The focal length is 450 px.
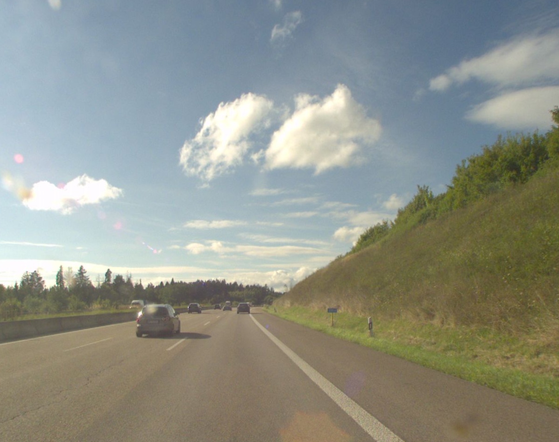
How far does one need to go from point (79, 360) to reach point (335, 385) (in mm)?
7509

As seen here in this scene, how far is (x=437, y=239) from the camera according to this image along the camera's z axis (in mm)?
35460

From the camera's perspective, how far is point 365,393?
737 cm

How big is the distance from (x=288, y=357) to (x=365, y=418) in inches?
256

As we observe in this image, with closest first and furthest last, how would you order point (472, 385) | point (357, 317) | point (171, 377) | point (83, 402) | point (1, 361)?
point (83, 402) → point (472, 385) → point (171, 377) → point (1, 361) → point (357, 317)

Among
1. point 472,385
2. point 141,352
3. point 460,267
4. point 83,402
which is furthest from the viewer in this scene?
point 460,267

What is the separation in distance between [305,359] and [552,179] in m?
24.9

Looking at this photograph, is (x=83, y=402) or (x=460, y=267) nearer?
(x=83, y=402)

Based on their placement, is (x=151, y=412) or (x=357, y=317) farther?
(x=357, y=317)

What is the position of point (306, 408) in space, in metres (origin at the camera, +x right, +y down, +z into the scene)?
(0.37, 2.65, 6.23)

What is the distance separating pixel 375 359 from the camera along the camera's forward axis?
11806 millimetres

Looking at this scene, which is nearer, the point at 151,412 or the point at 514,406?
the point at 151,412

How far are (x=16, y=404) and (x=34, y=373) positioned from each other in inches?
137

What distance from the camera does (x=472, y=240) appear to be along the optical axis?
27.2 metres

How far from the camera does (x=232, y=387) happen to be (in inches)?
309

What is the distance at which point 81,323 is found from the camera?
29.1 meters

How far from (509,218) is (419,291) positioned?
8.25m

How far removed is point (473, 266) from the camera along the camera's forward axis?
23.3 metres

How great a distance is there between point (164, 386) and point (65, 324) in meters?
21.8

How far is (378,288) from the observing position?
33122mm

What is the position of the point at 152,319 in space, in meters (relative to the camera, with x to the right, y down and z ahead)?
(-5.51, 4.15, 18.53)

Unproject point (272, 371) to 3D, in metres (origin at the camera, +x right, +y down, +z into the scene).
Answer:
(-0.19, 3.24, 9.52)

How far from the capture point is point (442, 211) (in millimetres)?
50758
